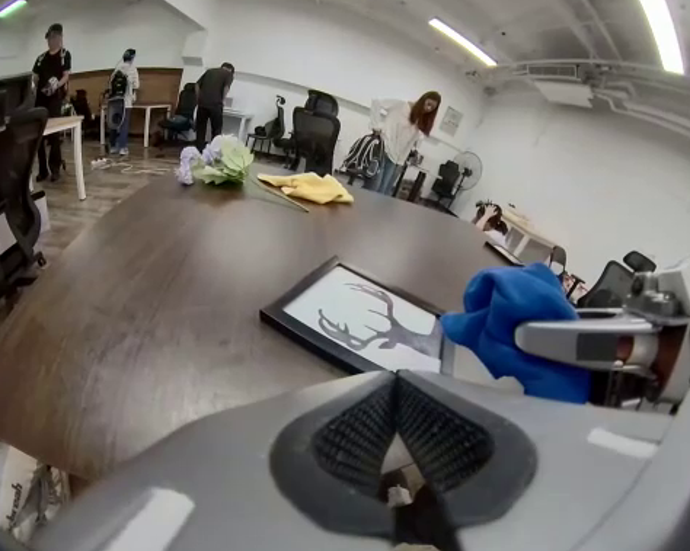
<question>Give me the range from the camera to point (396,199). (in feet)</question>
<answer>2.7 feet</answer>
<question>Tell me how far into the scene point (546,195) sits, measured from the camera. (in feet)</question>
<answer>7.7 feet</answer>
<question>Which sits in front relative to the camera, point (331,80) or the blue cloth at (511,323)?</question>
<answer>the blue cloth at (511,323)</answer>
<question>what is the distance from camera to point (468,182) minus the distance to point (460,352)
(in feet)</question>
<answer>11.9 feet</answer>
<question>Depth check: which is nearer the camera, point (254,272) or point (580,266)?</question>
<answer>point (254,272)</answer>
